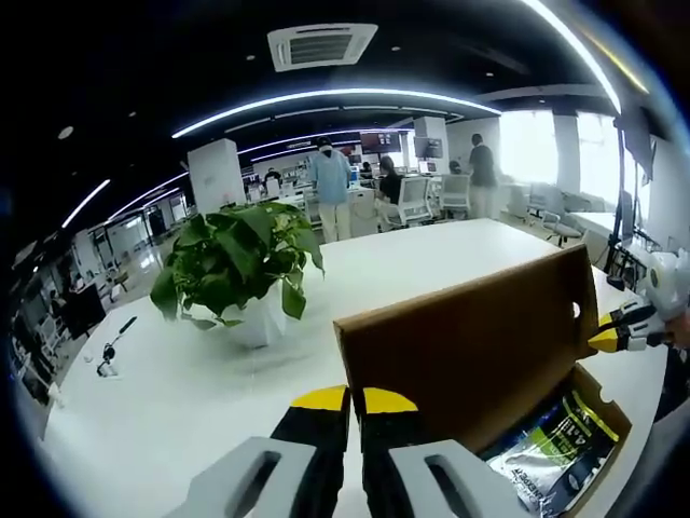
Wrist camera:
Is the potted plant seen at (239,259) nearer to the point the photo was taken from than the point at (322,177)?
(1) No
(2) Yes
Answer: 2
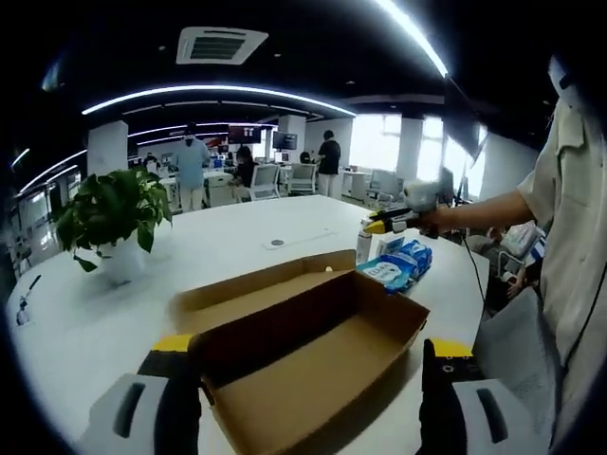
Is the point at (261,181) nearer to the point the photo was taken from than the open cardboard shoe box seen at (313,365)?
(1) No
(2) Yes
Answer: 1
